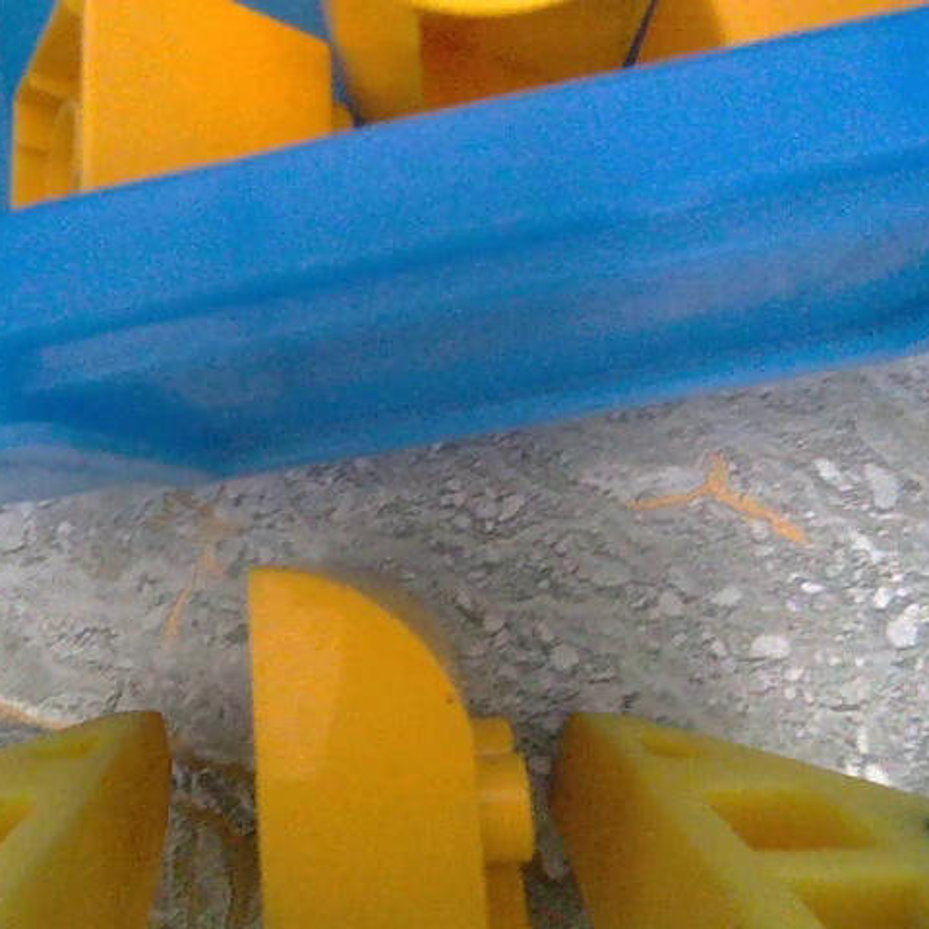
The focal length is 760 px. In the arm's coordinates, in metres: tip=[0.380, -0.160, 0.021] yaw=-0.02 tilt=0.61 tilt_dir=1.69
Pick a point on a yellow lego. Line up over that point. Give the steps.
Yellow lego: pixel (347, 678)
Where the gripper would land: (366, 751)
Gap right in the image: about 0.002 m
Gap up in the image: about 0.013 m
Image right, in the arm's axes = (cos(yaw), sin(yaw)) = (cos(-0.02), sin(-0.02)) = (1.000, -0.020)
Image up, in the arm's axes = (-sin(yaw), cos(yaw)) = (0.020, 1.000)
Move = gap right * image right + gap up * image up = 0.002 * (1.000, -0.020) + 0.013 * (0.020, 1.000) = (0.002, 0.013) m
New position = tip + move = (0.380, -0.160) + (0.002, 0.013) = (0.382, -0.147) m
Length of the move = sqrt(0.002^2 + 0.013^2) = 0.013 m
Lined up to begin with (within 0.02 m)? 0.013 < 0.02, so yes
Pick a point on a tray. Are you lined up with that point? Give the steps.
Tray: pixel (502, 271)
Where the gripper would land: (366, 751)
Gap right in the image: about 0.013 m
Gap up in the image: about 0.038 m
Image right, in the arm's axes = (cos(yaw), sin(yaw)) = (cos(-0.02), sin(-0.02)) = (1.000, -0.020)
Image up, in the arm's axes = (-sin(yaw), cos(yaw)) = (0.020, 1.000)
Move = gap right * image right + gap up * image up = 0.013 * (1.000, -0.020) + 0.038 * (0.020, 1.000) = (0.014, 0.038) m
New position = tip + move = (0.380, -0.160) + (0.014, 0.038) = (0.394, -0.122) m
Length of the move = sqrt(0.014^2 + 0.038^2) = 0.040 m
Lined up (within 0.02 m)? 0.040 >= 0.02, so no
